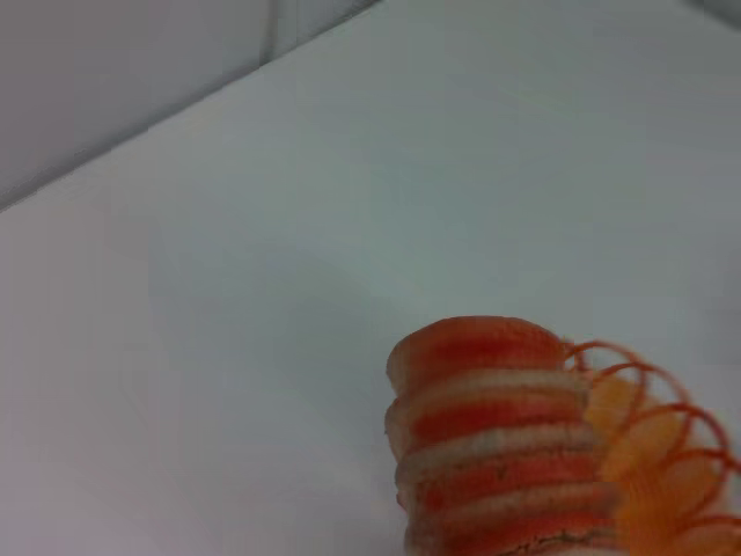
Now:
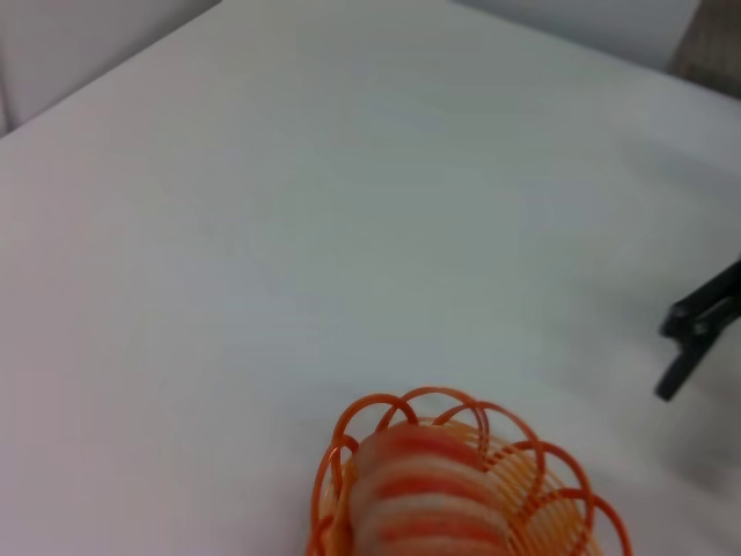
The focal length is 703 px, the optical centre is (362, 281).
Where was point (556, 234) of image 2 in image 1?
[724, 233]
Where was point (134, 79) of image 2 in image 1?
[353, 36]
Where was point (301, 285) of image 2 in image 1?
[483, 241]
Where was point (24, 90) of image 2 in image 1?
[271, 37]
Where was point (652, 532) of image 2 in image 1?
out of view
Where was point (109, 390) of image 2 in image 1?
[324, 300]
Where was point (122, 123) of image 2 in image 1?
[341, 75]
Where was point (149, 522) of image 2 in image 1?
[352, 408]
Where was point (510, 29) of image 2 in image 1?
[704, 27]
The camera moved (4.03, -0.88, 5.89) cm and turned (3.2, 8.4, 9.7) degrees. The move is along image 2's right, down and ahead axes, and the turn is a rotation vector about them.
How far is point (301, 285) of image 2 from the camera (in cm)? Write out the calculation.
Same point in image 1: (483, 241)
Lens distortion: small
With the camera's turn undone = (483, 241) rotated by (-3.2, -8.4, -9.7) degrees = (374, 270)
Parallax in x = 374 - 301 = 73 px
Pixels from centre = 374 - 362 = 12 px
Depth = (focal length * move right - pixels from centre * move ahead) / parallax = (703 * 4.03 - 12 * 5.89) / 73 = (2833.09 - 70.68) / 73 = 2762.41 / 73 = 37.8 cm
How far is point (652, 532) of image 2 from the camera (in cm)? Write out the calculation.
Same point in image 1: out of view, so can't triangulate
Depth ~ 31.0 cm
